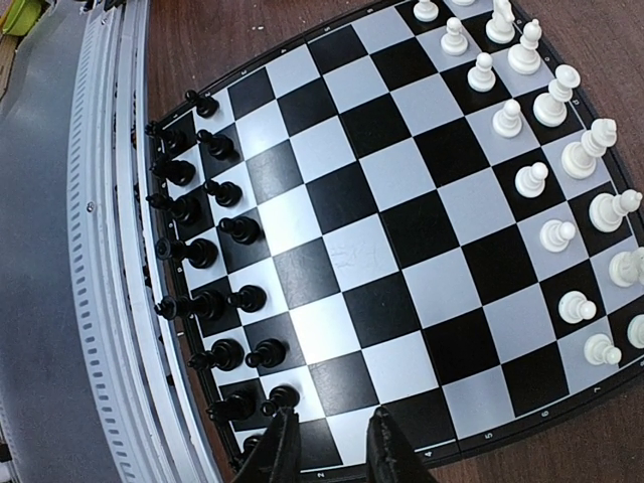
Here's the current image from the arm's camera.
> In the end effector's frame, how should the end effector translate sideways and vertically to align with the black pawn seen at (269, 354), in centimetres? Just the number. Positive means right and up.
(-3.3, -4.0)
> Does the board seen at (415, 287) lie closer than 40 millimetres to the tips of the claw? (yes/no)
No.
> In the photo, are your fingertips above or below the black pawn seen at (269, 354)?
Below.
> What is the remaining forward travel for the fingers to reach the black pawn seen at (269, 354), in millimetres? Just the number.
73
